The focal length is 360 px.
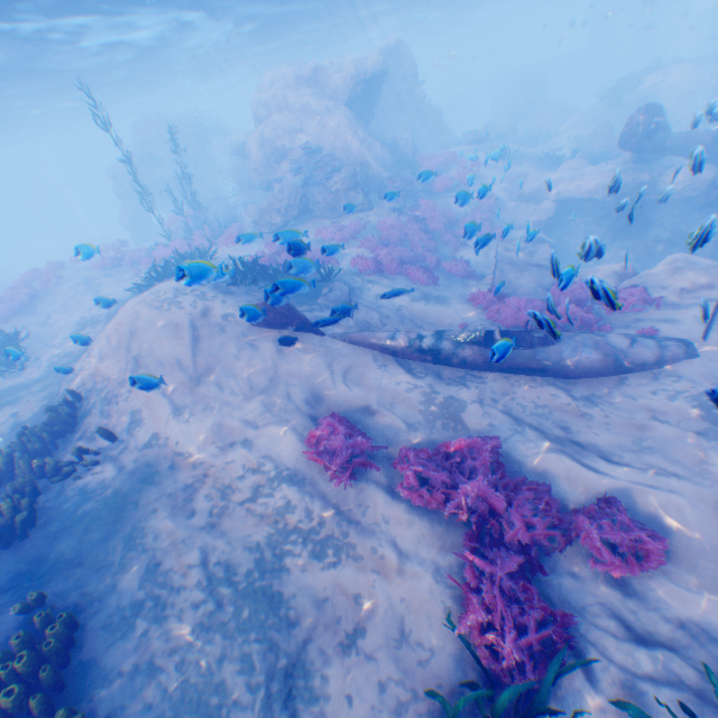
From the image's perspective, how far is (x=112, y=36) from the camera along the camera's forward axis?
20688mm

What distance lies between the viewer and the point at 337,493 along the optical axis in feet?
21.6

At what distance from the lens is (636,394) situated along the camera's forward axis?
7.67 m

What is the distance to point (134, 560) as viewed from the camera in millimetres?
6133

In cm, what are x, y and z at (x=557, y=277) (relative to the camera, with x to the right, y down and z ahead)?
(328, -135, 594)

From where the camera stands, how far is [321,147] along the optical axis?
68.2 feet

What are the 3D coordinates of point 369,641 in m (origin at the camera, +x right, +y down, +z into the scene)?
(0.15, 3.96, 5.04)

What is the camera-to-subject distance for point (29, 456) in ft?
26.7

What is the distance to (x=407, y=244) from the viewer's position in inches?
662

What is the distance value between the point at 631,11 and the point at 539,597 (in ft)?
217

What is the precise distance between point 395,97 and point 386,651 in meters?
33.8

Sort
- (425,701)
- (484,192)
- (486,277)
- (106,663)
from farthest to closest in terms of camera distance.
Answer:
(486,277), (484,192), (106,663), (425,701)

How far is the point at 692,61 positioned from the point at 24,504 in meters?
48.9

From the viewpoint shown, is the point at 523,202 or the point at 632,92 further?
the point at 632,92

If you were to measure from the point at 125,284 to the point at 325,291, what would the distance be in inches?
512

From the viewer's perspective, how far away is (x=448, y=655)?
4.80 metres

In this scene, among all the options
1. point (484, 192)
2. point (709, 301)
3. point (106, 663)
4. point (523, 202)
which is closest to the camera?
point (106, 663)

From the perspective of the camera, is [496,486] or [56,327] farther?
[56,327]

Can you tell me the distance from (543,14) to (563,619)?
9563cm

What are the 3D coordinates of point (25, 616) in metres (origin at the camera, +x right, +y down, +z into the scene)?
(-5.11, 3.94, 5.50)

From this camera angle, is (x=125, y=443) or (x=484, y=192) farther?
(x=125, y=443)

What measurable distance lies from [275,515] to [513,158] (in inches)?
1006

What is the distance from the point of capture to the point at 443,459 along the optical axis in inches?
258
